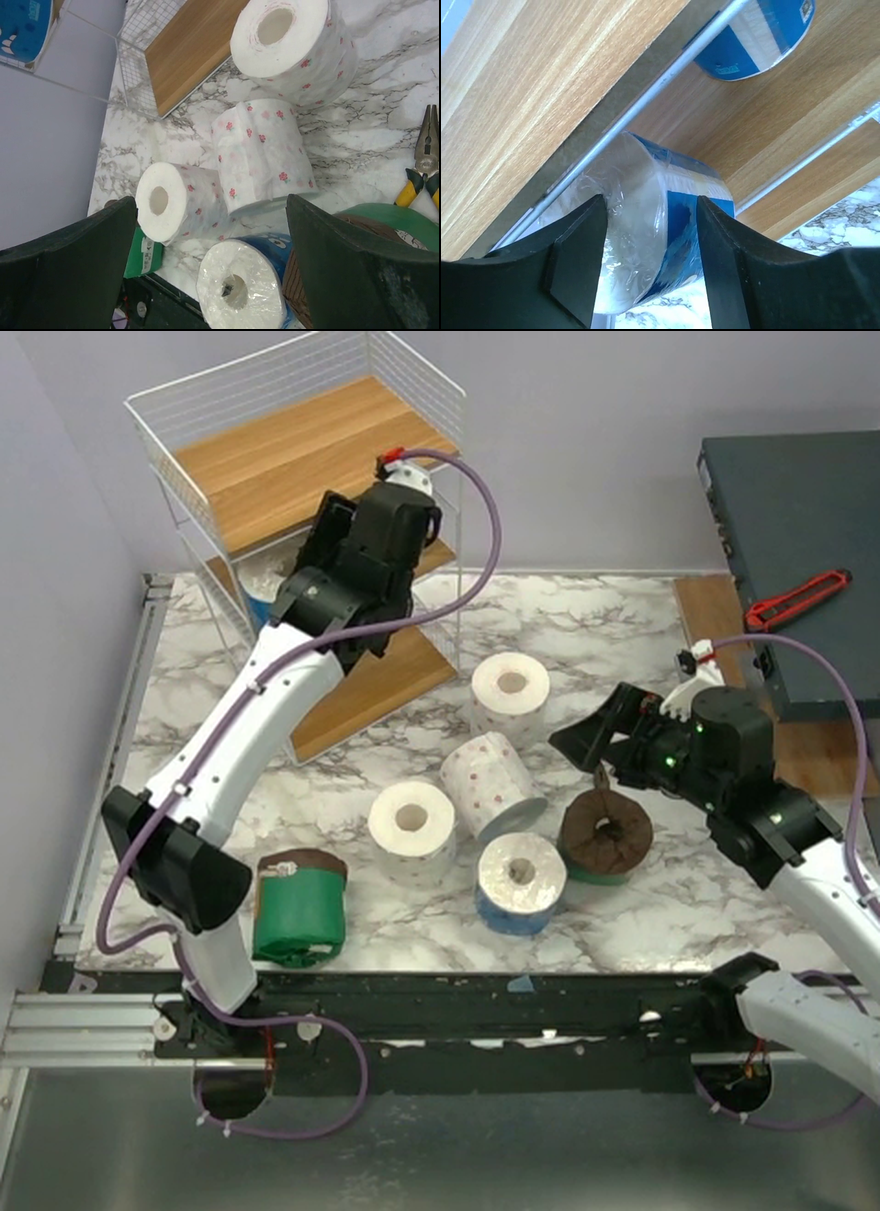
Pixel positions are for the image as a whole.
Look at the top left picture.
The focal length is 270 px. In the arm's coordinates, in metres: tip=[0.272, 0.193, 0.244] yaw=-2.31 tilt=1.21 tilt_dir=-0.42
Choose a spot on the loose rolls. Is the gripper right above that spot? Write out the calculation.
Loose rolls: pixel (261, 153)
Going straight down, the gripper lands at: (340, 213)
Gap right in the image ≈ -0.042 m
Gap up in the image ≈ 0.061 m
Image right, in the arm's axes = (cos(yaw), sin(yaw)) = (cos(-2.31), sin(-2.31)) = (-0.674, -0.739)
Image up, in the arm's axes = (-sin(yaw), cos(yaw)) = (0.739, -0.674)
Move = gap right × image right + gap up × image up = -0.042 × (-0.674, -0.739) + 0.061 × (0.739, -0.674) = (0.073, -0.010) m
Goal = tip + move = (0.272, 0.193) + (0.073, -0.010) = (0.345, 0.183) m
Length of the move = √(0.073² + (-0.010)²) = 0.074 m
Lined up (within 0.02 m)? 0.074 ≥ 0.02, so no
